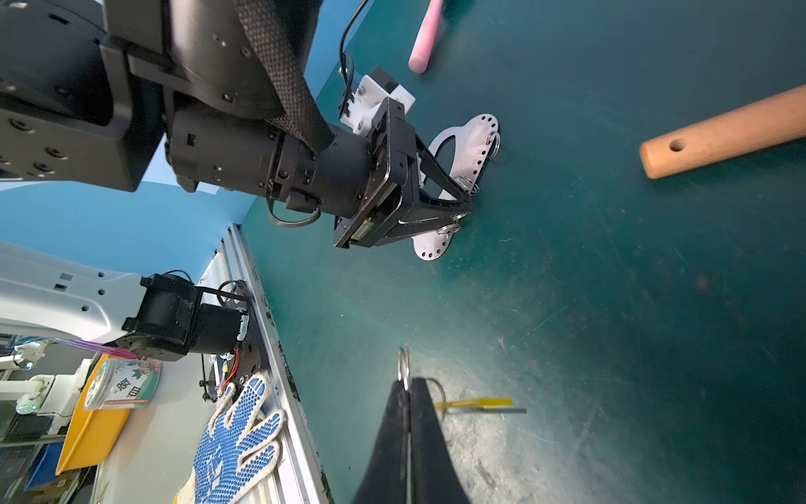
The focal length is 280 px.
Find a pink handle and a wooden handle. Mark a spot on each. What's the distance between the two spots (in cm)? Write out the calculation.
Pink handle: pixel (423, 44), depth ≈ 37.5 cm
Wooden handle: pixel (715, 144), depth ≈ 15.4 cm
Difference across the image ≈ 23.6 cm
Depth difference = 37.5 - 15.4 = 22.1 cm
Distance = √(difference across the image² + depth difference²) = √(23.6² + 22.1²) = 32.3 cm
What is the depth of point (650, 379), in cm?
15.0
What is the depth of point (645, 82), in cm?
20.6
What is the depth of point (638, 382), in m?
0.152
